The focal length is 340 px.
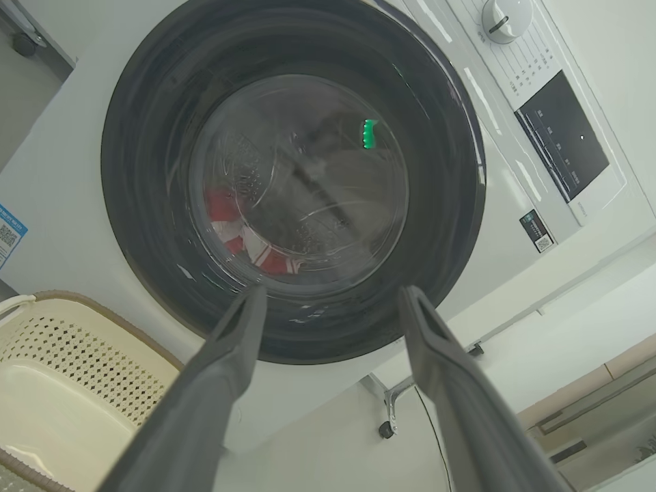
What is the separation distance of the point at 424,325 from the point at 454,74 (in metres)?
0.359

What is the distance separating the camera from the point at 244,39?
37.9cm

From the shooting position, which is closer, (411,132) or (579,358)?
(411,132)

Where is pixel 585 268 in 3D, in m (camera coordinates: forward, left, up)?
(1.023, -0.825, -0.071)

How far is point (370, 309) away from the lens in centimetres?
47.4

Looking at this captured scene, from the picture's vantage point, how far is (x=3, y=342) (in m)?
0.375

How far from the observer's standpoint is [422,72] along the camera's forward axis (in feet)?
1.193

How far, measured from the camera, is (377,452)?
3.673 feet

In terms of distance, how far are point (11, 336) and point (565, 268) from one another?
53.20 inches

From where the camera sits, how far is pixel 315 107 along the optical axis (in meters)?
0.438

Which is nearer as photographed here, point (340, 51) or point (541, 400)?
point (340, 51)

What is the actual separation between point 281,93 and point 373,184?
0.546 feet

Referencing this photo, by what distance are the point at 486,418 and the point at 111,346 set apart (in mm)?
571

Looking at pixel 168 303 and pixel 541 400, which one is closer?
pixel 168 303

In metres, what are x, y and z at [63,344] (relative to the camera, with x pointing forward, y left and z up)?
(0.477, 0.382, -0.143)

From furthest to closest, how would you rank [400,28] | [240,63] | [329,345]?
[329,345] → [240,63] → [400,28]

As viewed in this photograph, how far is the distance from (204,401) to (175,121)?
16.53 inches

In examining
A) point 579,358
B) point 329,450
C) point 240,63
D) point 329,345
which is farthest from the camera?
point 579,358

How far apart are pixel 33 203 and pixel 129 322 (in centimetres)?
20.8

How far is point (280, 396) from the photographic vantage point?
1.811ft

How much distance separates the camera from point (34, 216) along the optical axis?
0.459m

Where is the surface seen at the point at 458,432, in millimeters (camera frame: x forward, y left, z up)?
(62, -25, -36)

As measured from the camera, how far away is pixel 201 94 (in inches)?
16.13
